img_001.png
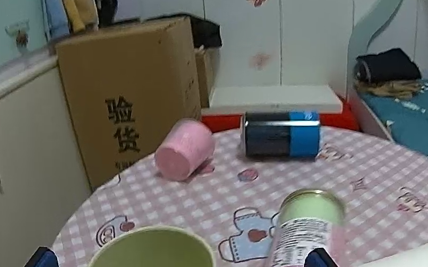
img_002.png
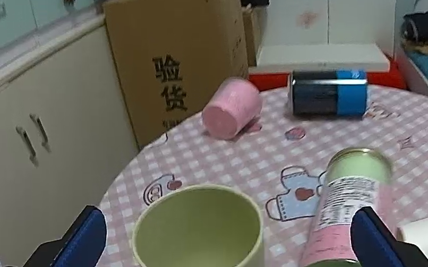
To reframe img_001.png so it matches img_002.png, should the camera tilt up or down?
down
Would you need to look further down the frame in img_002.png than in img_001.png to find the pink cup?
no
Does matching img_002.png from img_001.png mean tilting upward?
no
